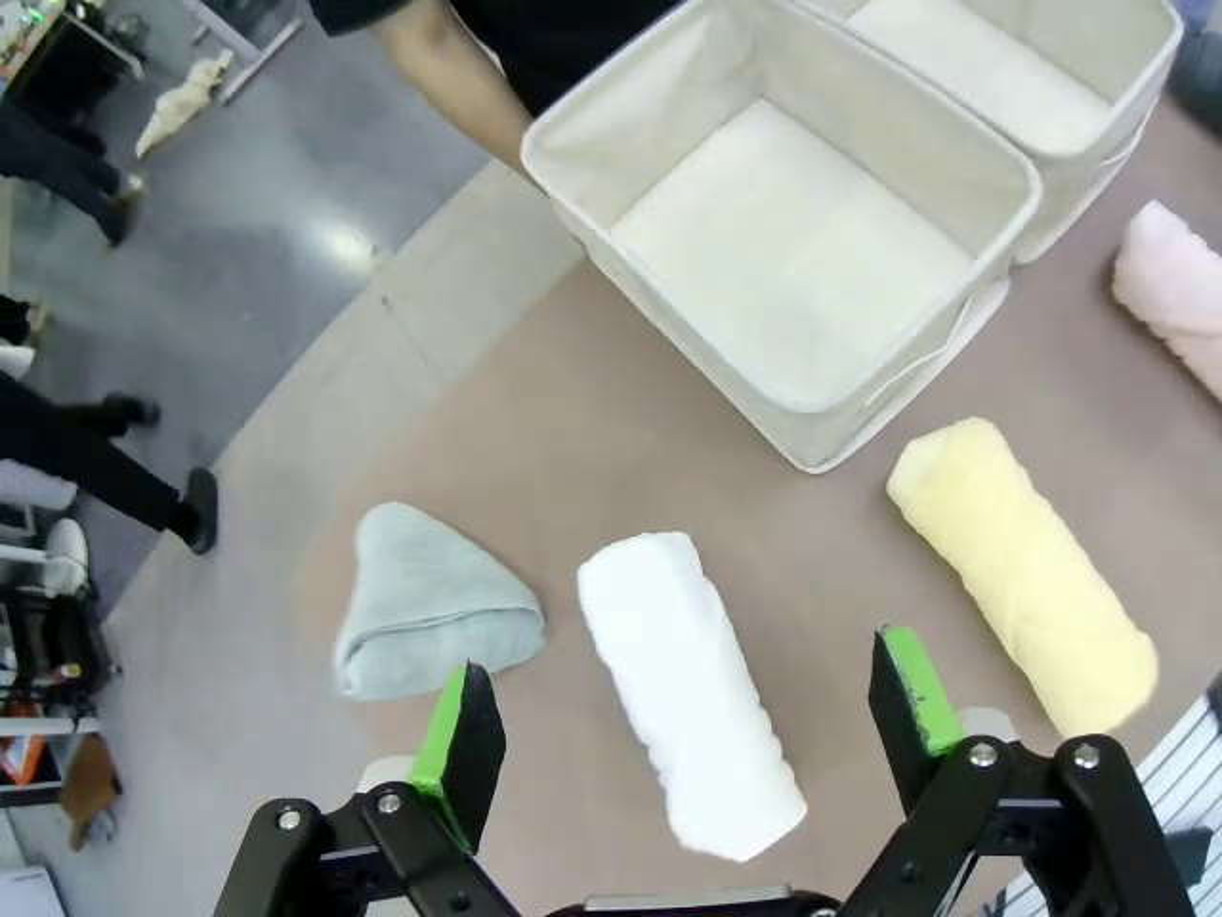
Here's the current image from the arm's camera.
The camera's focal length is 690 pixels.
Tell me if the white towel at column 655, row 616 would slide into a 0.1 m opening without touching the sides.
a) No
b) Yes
b
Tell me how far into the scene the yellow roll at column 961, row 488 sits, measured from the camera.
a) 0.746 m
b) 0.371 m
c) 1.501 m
b
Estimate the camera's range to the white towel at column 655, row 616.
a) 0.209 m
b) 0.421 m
b
